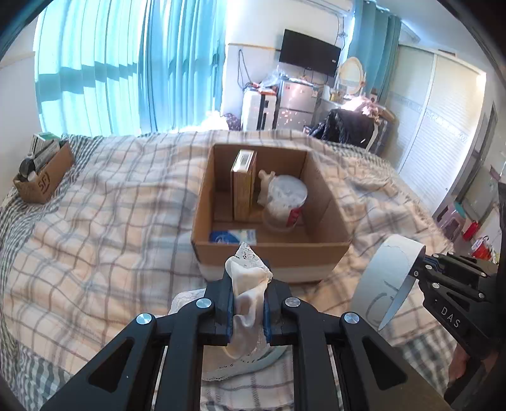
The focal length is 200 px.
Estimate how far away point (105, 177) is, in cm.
38.7
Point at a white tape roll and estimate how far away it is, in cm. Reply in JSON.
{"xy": [386, 278], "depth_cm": 9.8}
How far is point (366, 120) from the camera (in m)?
1.121
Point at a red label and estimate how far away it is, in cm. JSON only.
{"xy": [293, 216], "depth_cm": 29.8}
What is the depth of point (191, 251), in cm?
30.4
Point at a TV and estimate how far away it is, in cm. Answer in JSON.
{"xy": [308, 57], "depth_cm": 154.8}
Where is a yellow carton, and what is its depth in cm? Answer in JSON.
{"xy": [243, 187], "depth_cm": 30.2}
